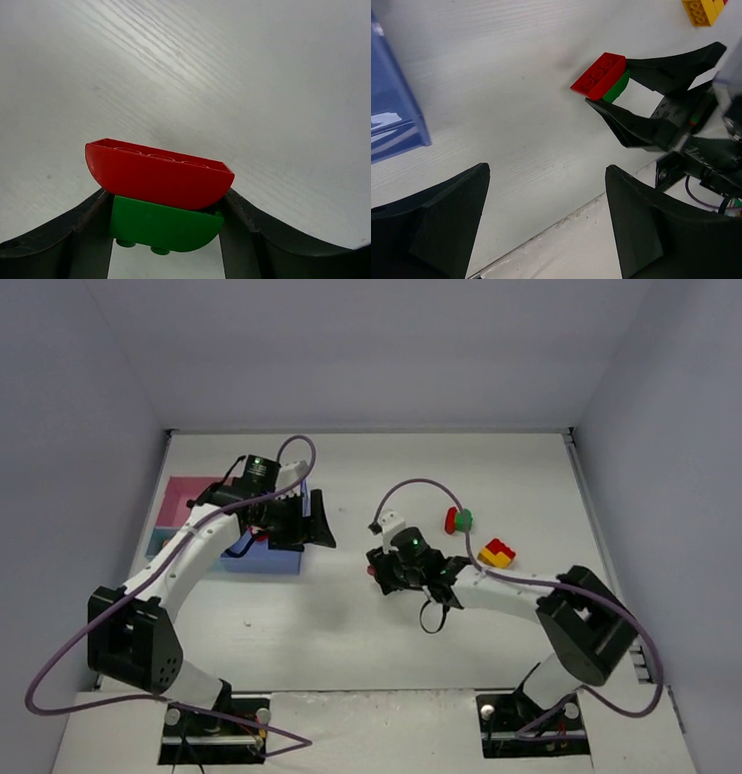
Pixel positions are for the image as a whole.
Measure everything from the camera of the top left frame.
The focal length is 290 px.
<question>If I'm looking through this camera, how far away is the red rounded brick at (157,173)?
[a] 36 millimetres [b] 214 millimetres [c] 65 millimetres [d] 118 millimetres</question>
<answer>[d]</answer>
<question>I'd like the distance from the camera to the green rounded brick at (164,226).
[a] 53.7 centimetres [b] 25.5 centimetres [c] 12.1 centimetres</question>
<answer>[c]</answer>
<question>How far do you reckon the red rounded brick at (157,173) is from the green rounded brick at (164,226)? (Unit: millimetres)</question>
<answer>22 millimetres.</answer>
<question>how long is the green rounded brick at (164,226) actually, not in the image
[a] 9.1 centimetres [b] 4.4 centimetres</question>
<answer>[b]</answer>
